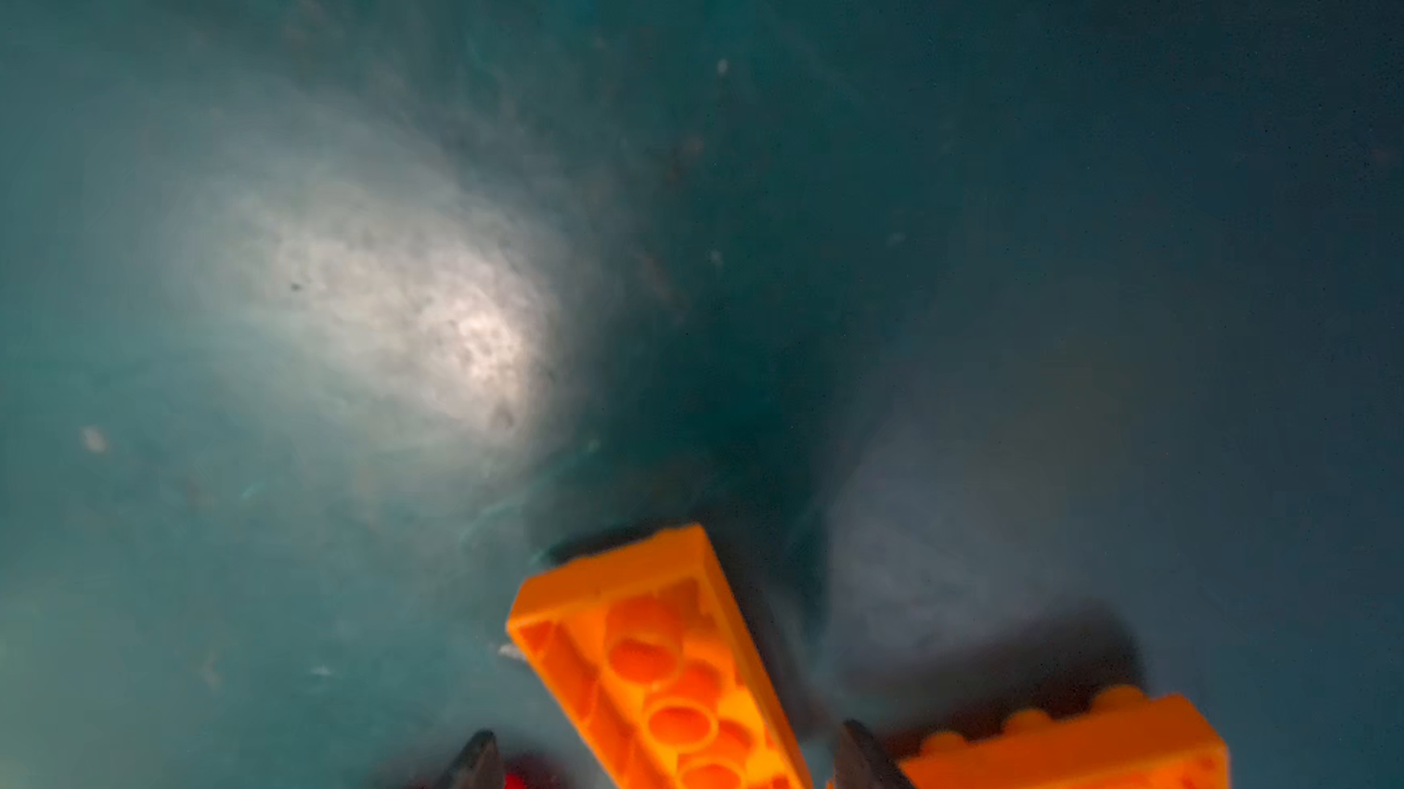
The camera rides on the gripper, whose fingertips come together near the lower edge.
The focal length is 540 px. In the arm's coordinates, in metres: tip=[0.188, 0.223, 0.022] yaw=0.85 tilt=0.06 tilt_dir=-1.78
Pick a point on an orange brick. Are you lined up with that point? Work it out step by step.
Orange brick: at (628, 631)
Going straight down, the gripper lands at: (654, 745)
Error right in the image: about -0.004 m
Error up in the image: about 0.029 m
Image right, in the arm's axes = (cos(yaw), sin(yaw)) = (cos(0.85), sin(0.85)) = (0.660, 0.751)
Image up, in the arm's axes = (-sin(yaw), cos(yaw)) = (-0.751, 0.660)
Move = error right * image right + error up * image up = -0.004 * (0.660, 0.751) + 0.029 * (-0.751, 0.660) = (-0.024, 0.016) m
Goal = tip + move = (0.188, 0.223) + (-0.024, 0.016) = (0.164, 0.239) m
Distance to move = sqrt((-0.024)^2 + 0.016^2) = 0.029 m
Lined up (within 0.02 m)? 0.029 >= 0.02, so no
